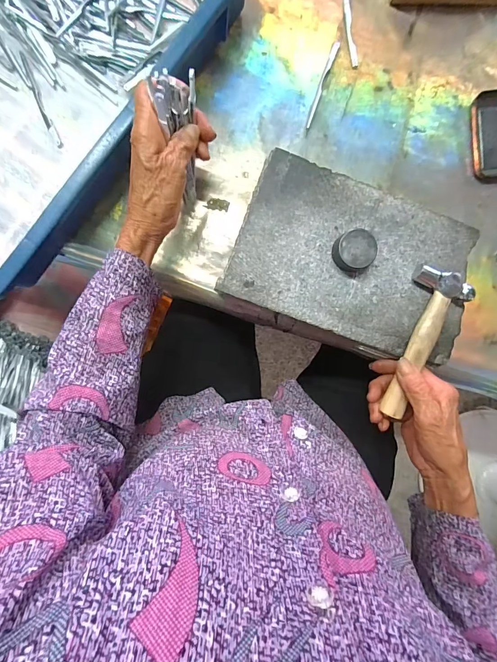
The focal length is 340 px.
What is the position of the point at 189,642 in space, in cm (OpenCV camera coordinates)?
(-2.5, 13.3, 14.3)

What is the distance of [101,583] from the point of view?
162 millimetres

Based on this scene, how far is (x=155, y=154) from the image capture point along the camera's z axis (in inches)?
10.79

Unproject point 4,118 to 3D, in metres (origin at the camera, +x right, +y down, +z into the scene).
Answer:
(-0.262, -0.229, 0.363)

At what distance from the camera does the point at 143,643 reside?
14.5cm

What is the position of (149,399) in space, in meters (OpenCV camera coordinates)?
(-0.141, 0.097, 0.478)

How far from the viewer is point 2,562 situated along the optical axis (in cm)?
17.3

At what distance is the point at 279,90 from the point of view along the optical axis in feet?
1.291

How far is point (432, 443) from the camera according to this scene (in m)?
0.302

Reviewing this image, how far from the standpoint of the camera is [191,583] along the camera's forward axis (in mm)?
166

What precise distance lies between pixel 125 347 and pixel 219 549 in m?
0.171

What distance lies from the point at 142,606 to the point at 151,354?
1.160 feet

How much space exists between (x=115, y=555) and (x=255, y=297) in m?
0.232

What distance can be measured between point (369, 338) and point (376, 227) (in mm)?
114

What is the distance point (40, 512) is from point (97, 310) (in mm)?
148

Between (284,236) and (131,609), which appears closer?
(131,609)

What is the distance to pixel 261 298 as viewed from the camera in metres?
0.335

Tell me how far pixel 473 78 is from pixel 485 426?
0.925 m

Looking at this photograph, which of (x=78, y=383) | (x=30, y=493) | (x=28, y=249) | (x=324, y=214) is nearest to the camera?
(x=30, y=493)

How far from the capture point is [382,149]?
15.82 inches

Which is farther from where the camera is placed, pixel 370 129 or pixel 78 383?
pixel 370 129

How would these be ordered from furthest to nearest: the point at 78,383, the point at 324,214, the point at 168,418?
the point at 168,418
the point at 324,214
the point at 78,383

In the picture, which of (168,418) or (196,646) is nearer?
(196,646)
